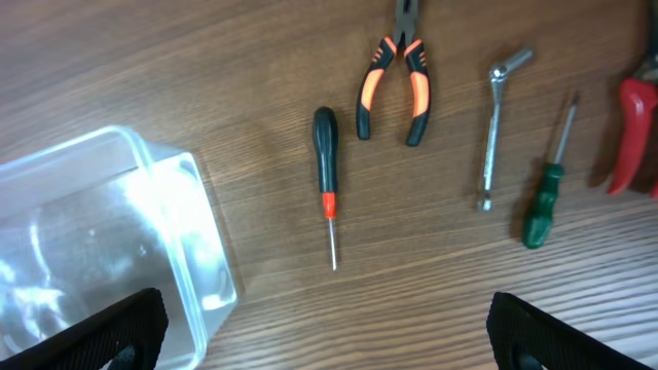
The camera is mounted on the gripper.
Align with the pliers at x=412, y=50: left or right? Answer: right
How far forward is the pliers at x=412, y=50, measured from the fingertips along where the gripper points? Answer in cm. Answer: 23.4 cm
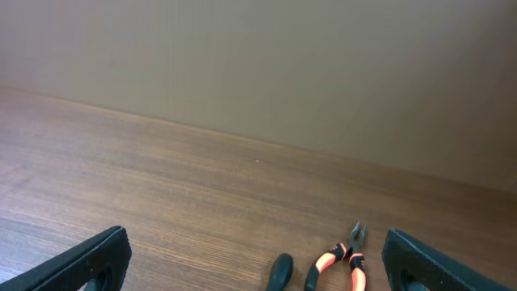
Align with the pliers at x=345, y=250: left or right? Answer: right
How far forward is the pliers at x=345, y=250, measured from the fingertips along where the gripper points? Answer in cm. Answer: 17.8 cm
